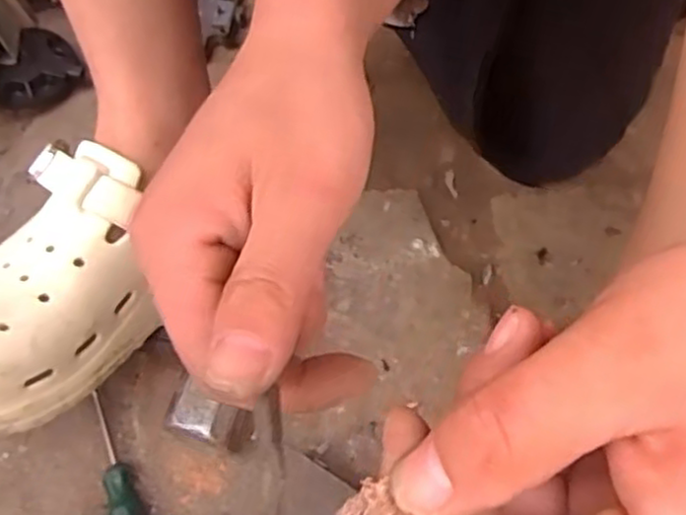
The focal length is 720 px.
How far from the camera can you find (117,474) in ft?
1.37

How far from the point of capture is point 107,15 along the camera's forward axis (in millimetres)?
354

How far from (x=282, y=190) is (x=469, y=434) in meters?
0.08

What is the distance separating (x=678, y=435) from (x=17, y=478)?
15.62 inches

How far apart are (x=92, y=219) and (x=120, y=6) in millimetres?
114

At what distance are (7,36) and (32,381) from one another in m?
0.31

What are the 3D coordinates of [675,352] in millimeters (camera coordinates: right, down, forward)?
(63, 18, 145)

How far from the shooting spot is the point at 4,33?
52.7cm

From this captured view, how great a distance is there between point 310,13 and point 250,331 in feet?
0.34

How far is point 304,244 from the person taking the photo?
190 mm

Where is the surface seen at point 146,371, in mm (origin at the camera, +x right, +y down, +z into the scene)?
(-124, 70, 456)

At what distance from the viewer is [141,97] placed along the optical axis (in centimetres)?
38.8

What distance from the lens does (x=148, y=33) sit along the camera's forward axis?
0.37 meters

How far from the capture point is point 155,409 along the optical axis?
0.45 meters

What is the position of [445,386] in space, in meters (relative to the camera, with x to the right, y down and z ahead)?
(0.063, 0.079, 0.465)

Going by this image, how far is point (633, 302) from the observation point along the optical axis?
152 mm

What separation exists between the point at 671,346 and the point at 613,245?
379 mm

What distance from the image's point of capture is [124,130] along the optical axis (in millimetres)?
398
